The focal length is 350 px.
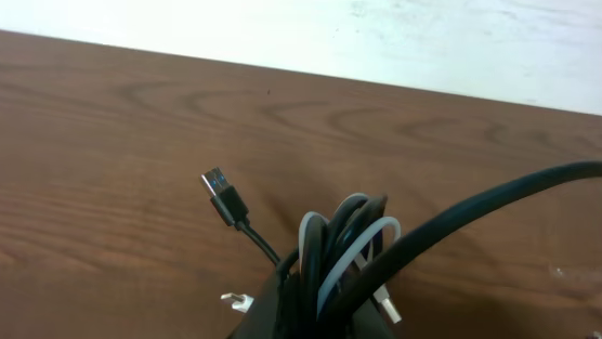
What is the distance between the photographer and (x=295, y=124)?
0.486m

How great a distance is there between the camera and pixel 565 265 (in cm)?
39.2

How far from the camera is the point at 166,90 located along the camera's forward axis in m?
0.496

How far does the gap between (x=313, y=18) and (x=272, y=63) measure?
0.097 metres

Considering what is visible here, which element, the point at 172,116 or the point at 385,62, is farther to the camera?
the point at 385,62

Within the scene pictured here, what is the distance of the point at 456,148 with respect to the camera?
49.4 cm

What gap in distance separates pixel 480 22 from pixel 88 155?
533mm

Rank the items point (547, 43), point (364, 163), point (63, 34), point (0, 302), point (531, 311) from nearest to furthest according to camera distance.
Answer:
point (0, 302) < point (531, 311) < point (364, 163) < point (547, 43) < point (63, 34)

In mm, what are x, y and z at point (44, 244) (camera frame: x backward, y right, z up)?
(-340, -244, -71)

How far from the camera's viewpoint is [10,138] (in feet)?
1.357

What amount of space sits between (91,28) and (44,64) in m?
0.082

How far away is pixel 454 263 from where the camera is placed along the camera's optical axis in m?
0.378

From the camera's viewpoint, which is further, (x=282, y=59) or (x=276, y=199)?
(x=282, y=59)

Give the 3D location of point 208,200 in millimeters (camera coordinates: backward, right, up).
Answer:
(-392, -102, -35)

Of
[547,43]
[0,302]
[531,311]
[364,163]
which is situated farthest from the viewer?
[547,43]

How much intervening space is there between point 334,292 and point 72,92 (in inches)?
20.23

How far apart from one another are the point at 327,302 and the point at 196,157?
37.8 centimetres

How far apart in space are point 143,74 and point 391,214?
396mm

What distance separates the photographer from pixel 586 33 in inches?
18.92

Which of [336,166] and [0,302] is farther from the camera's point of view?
[336,166]

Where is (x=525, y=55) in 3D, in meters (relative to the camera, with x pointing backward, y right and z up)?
(-0.510, 0.336, 0.170)

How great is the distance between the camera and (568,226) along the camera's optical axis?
0.429 m

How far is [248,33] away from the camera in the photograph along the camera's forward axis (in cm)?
51.4
